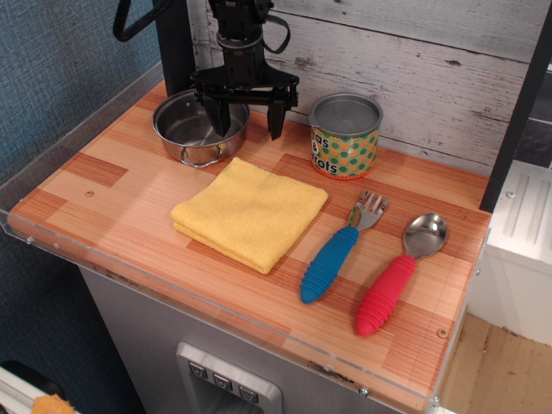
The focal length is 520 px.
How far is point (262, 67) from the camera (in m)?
0.50
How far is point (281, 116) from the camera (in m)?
0.50
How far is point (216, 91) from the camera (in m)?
0.51
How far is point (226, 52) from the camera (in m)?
0.46
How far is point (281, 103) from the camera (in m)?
0.49
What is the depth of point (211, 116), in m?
0.51
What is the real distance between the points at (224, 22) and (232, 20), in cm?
0.8
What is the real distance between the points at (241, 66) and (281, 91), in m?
0.05
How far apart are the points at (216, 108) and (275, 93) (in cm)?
5.9
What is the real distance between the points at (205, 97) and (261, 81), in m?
0.06
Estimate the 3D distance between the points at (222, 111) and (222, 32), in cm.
9.1
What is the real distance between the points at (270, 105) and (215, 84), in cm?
5.8
